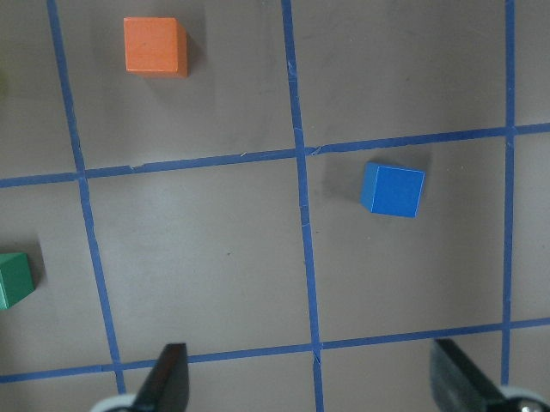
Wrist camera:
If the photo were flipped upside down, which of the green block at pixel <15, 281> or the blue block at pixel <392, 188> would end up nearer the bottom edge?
The blue block

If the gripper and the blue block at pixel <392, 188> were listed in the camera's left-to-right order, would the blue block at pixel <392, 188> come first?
No

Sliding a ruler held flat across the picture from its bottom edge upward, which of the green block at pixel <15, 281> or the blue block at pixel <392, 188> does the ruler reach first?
The green block

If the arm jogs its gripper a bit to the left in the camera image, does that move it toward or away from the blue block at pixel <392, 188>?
Away from

